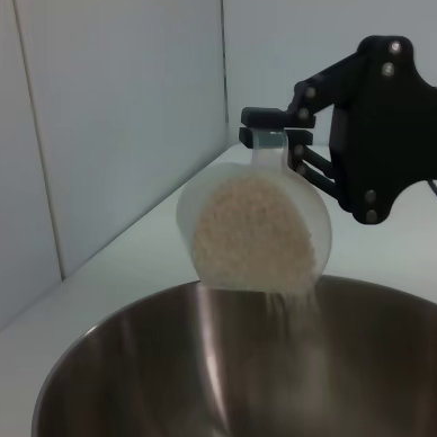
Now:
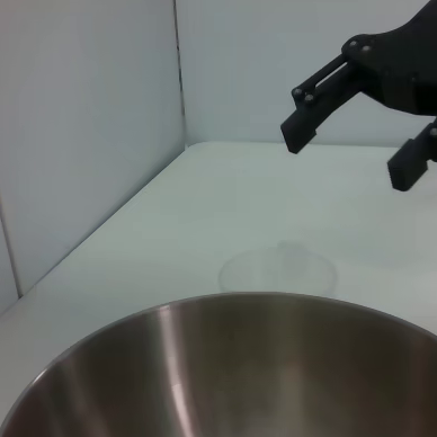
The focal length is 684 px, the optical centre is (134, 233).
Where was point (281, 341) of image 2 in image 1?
[309, 319]
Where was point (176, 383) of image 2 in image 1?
[210, 355]
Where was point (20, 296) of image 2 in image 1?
[63, 278]
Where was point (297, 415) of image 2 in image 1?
[323, 389]
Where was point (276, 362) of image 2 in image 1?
[304, 338]
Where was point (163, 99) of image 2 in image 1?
[206, 100]
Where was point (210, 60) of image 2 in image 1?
[252, 62]
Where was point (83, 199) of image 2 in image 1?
[126, 191]
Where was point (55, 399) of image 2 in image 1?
[97, 360]
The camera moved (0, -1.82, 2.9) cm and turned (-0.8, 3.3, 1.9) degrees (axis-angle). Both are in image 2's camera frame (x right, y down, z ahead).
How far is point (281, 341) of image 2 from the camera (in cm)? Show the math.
In image 1: (309, 319)
Lens distortion: small
With the camera's turn undone = (309, 319) rotated by (0.8, -3.3, -1.9) degrees = (270, 303)
Disparity in y = 303 - 341 = -38 px
Pixels from centre = 303 - 233 = 70 px
Depth = (focal length * move down - pixels from centre * move ahead) / disparity = (684 * (-1.82) - 70 * 2.9) / (-38) = (-1244.88 - 203) / (-38) = -1447.88 / (-38) = 38.1 cm
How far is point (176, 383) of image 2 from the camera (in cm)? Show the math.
In image 1: (210, 355)
Lens distortion: small
With the camera's turn undone = (210, 355) rotated by (0.8, -3.3, -1.9) degrees = (174, 343)
Disparity in y = 343 - 383 = -40 px
Pixels from centre = 343 - 233 = 110 px
Depth = (focal length * move down - pixels from centre * move ahead) / disparity = (684 * (-1.82) - 110 * 2.9) / (-40) = (-1244.88 - 319) / (-40) = -1563.88 / (-40) = 39.1 cm
